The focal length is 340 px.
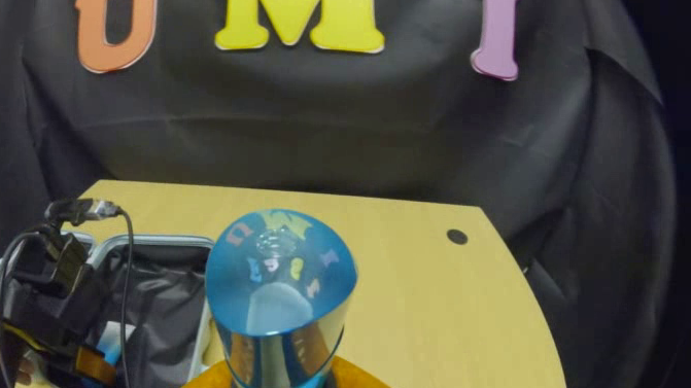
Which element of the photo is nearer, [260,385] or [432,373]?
[260,385]

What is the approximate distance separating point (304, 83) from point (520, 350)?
700 millimetres

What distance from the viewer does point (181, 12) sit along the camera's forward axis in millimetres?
559

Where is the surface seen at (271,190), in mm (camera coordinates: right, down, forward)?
(-180, -9, 773)

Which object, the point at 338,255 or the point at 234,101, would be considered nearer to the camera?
the point at 338,255

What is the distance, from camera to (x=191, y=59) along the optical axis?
620 mm

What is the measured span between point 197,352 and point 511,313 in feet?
1.666

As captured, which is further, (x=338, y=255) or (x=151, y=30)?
(x=151, y=30)

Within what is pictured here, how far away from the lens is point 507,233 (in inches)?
35.92

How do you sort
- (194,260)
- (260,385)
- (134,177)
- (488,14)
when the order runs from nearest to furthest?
1. (260,385)
2. (194,260)
3. (488,14)
4. (134,177)

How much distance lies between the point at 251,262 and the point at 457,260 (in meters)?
0.601

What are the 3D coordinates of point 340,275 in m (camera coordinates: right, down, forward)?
(-0.001, 0.023, 0.077)

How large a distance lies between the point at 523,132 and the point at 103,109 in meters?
1.132

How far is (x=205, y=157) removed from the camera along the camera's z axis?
745 millimetres

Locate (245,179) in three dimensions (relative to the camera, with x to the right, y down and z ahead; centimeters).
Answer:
(-24.8, -4.2, 77.8)

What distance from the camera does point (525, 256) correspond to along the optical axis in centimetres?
99.7

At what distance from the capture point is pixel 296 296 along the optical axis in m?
0.071

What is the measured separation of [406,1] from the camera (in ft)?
1.814

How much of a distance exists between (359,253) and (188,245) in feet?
1.005

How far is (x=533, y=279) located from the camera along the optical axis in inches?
41.13

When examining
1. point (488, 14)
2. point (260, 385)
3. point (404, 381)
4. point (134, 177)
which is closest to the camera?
point (260, 385)

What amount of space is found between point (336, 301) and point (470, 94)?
2.407ft

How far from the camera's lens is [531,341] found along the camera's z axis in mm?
424
